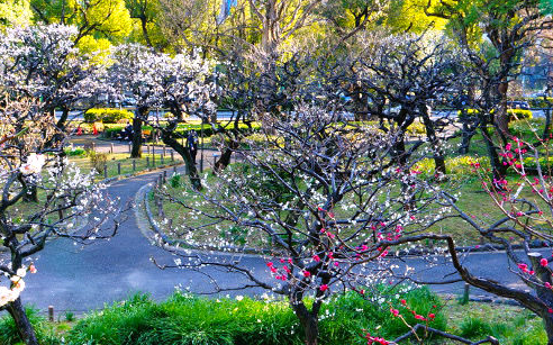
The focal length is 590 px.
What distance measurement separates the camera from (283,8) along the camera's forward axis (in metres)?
27.0

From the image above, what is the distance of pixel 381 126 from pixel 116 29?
21958 mm

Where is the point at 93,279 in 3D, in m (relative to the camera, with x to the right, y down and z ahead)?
(-3.77, 2.20, 11.99)

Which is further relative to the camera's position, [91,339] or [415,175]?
[415,175]

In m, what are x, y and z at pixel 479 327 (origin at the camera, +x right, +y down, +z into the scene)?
(2.77, 2.12, 8.48)

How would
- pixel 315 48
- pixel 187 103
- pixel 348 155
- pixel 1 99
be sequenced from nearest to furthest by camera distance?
pixel 348 155 < pixel 1 99 < pixel 187 103 < pixel 315 48

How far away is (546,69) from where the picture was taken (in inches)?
1144

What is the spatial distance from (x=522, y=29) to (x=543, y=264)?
16664 mm

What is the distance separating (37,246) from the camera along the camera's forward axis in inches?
293

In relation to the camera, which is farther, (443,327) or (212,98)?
(212,98)

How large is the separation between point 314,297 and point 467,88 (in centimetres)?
1169

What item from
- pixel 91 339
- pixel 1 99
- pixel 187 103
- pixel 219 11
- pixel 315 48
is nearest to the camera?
pixel 91 339

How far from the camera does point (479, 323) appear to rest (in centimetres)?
849

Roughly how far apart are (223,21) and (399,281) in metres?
21.7

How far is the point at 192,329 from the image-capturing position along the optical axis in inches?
334

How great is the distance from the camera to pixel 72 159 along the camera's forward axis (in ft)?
79.5

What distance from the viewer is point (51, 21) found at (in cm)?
3249

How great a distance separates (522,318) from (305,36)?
20.5 m

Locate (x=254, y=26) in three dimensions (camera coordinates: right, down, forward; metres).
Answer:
(-1.14, -7.58, 30.11)

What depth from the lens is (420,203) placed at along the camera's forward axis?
10072mm

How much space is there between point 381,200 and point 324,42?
15.9 metres

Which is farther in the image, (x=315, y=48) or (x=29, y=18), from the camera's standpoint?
(x=29, y=18)

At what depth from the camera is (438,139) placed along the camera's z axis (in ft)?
53.7
